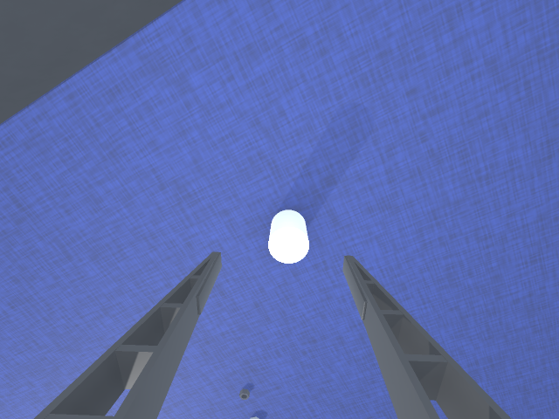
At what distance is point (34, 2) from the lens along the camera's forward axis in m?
0.273

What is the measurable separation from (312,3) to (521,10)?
13.3 centimetres

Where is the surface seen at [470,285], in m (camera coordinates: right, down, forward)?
(0.172, 0.068, 0.230)

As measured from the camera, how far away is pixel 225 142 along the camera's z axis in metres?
0.195

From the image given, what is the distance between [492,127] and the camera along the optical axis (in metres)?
0.186

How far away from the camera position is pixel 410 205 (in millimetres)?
207

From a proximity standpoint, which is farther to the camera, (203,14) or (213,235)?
(213,235)

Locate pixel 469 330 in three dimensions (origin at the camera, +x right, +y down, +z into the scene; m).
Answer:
(0.184, 0.117, 0.246)

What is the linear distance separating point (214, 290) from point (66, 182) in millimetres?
152

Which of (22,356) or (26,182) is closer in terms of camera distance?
(26,182)

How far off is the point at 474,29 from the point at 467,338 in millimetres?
264

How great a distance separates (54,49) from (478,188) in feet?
1.755

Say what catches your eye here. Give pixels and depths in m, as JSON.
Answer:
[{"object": "nut", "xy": [244, 394], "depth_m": 0.277}, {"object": "cylinder", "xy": [288, 236], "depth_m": 0.180}]

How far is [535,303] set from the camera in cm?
23.4

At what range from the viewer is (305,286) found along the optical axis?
23.5cm

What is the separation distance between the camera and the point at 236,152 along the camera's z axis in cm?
19.7

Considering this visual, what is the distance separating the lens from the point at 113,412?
30.0 cm
